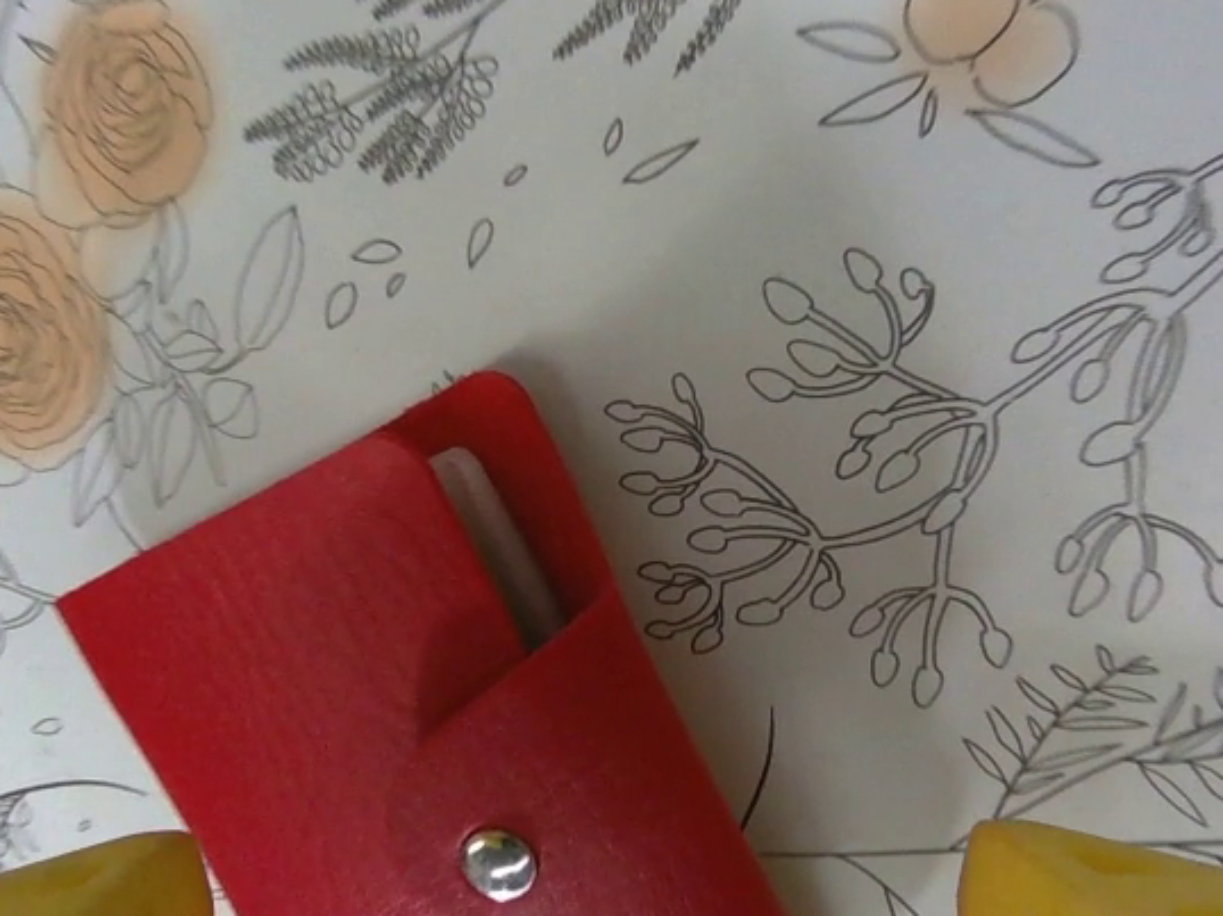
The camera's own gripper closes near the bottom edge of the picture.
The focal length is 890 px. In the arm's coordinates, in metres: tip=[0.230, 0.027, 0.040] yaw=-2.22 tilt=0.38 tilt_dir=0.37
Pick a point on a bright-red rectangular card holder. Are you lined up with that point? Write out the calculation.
Bright-red rectangular card holder: pixel (312, 664)
Going straight down, the gripper lands at: (618, 810)
Error right in the picture ≈ -0.039 m
Error up in the picture ≈ 0.014 m
Picture right, in the arm's axes = (cos(yaw), sin(yaw)) = (cos(-2.22), sin(-2.22)) = (-0.605, -0.797)
Picture up, in the arm's axes = (-sin(yaw), cos(yaw)) = (0.797, -0.605)
Move = error right · picture right + error up · picture up = -0.039 · (-0.605, -0.797) + 0.014 · (0.797, -0.605) = (0.035, 0.023) m
Goal = tip + move = (0.230, 0.027) + (0.035, 0.023) = (0.265, 0.050) m
Length of the move = √(0.035² + 0.023²) = 0.042 m
Lined up (within 0.02 m)? 0.042 ≥ 0.02, so no
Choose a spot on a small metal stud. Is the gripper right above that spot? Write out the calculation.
Small metal stud: pixel (501, 864)
Going straight down, the gripper lands at: (618, 810)
Error right in the picture ≈ -0.015 m
Error up in the picture ≈ -0.009 m
Picture right, in the arm's axes = (cos(yaw), sin(yaw)) = (cos(-2.22), sin(-2.22)) = (-0.605, -0.797)
Picture up, in the arm's axes = (-sin(yaw), cos(yaw)) = (0.797, -0.605)
Move = error right · picture right + error up · picture up = -0.015 · (-0.605, -0.797) + (-0.009) · (0.797, -0.605) = (0.002, 0.017) m
Goal = tip + move = (0.230, 0.027) + (0.002, 0.017) = (0.232, 0.044) m
Length of the move = √(0.002² + 0.017²) = 0.017 m
Lined up (within 0.02 m)? 0.017 < 0.02, so yes
